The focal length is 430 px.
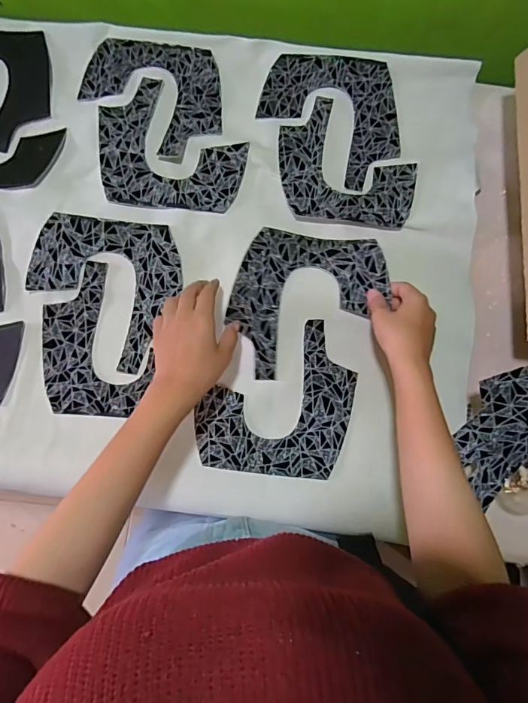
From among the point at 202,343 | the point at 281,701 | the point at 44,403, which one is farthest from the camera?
the point at 44,403

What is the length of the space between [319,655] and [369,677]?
0.072 feet

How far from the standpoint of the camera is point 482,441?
46.1 centimetres

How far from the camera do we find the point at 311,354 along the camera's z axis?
0.524 m

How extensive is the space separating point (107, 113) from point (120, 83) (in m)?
0.055

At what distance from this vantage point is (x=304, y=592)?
226mm

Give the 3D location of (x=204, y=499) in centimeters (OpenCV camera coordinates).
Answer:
(-6.8, 16.9, 49.1)

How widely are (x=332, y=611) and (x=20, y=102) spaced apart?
26.59 inches

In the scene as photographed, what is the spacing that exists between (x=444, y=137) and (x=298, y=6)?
0.255 metres

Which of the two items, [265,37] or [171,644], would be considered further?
[265,37]

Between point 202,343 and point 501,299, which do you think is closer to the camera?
point 202,343

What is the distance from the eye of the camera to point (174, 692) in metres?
0.176

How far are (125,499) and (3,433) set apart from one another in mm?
230

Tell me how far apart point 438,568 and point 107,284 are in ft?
1.499

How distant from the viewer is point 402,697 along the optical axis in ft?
0.564

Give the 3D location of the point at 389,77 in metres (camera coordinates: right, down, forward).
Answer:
(0.167, -0.365, 0.574)

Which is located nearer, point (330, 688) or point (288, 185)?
point (330, 688)

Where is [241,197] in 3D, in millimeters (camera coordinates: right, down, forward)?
(-28, -192, 539)

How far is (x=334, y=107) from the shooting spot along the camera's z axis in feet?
1.872

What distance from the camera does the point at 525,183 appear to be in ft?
1.568

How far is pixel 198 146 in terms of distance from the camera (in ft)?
1.795

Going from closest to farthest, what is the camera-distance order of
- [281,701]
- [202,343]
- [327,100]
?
[281,701] < [202,343] < [327,100]

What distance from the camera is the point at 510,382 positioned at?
44.7 centimetres
